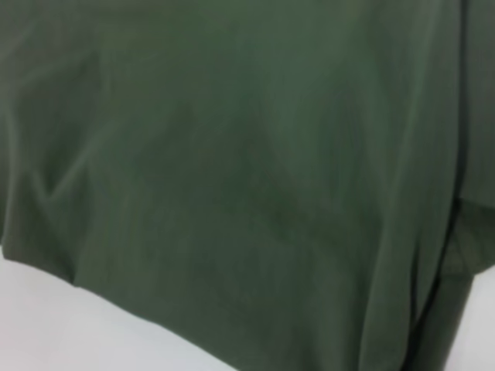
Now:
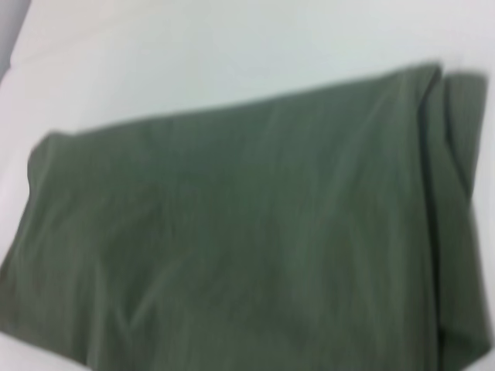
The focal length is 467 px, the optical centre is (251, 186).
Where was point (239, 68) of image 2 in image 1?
out of view
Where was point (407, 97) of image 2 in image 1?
out of view
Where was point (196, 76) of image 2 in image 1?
out of view
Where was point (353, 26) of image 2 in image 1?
out of view
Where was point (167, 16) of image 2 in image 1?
out of view
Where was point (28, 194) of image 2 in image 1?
out of view
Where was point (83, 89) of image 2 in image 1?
out of view
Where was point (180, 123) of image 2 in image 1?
out of view
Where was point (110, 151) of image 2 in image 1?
out of view
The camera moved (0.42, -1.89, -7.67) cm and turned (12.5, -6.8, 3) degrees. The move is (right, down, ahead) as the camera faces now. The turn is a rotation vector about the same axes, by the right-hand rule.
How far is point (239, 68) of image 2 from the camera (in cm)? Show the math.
In image 1: out of view, so can't triangulate
Estimated depth ≈ 43.2 cm
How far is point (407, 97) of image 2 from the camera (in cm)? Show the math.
In image 1: out of view, so can't triangulate
Estimated depth ≈ 30.1 cm
